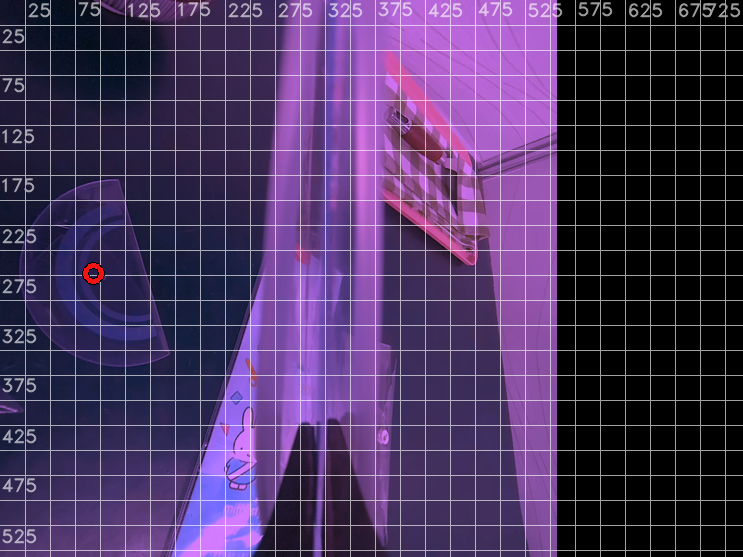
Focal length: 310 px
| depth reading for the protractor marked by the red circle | 17.6cm. |
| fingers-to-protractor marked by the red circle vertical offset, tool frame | Up by 0.6cm. |
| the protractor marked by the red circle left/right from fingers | Left by 12.3cm. |
